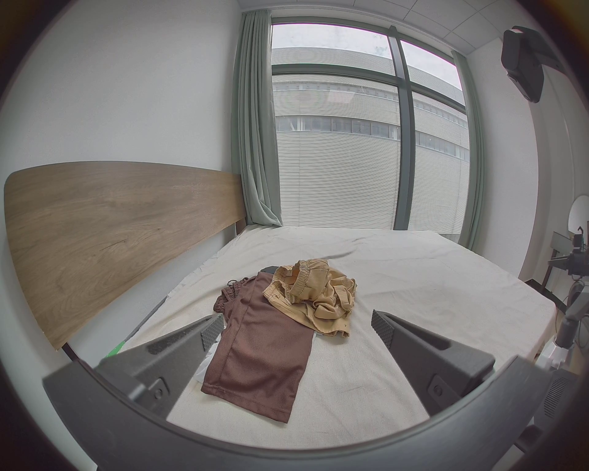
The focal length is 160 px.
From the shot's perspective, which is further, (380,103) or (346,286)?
(380,103)

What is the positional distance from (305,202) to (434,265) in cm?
114.5

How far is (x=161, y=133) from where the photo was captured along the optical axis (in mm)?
482

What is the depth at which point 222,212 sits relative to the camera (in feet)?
3.368

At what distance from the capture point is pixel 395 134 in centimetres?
129.6

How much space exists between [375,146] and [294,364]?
176.4 centimetres

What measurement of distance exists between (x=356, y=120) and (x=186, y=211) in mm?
1617

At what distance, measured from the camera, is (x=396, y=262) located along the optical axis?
2.528 ft

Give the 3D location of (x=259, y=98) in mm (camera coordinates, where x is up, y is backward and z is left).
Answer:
(1189, -1088, 291)

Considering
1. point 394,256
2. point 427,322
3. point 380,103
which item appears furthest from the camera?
point 380,103

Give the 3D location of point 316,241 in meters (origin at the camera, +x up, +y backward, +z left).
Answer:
(-0.036, -1.098, -0.162)

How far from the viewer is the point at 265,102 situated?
1097 millimetres

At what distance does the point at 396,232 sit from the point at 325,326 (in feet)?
4.338

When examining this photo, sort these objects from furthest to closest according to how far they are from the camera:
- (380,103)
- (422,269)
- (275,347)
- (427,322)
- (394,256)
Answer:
(380,103), (394,256), (422,269), (427,322), (275,347)

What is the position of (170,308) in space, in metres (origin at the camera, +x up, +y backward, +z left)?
(-0.238, -0.413, 0.404)

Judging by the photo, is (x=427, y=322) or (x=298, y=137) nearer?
(x=427, y=322)

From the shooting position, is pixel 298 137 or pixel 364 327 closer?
pixel 364 327

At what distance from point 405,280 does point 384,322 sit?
0.699m

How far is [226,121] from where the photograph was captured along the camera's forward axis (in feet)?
3.577

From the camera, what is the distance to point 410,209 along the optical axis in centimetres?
140.1

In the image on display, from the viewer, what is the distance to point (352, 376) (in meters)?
0.263

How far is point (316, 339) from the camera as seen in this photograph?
37.2 cm

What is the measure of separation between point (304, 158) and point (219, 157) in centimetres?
75.0
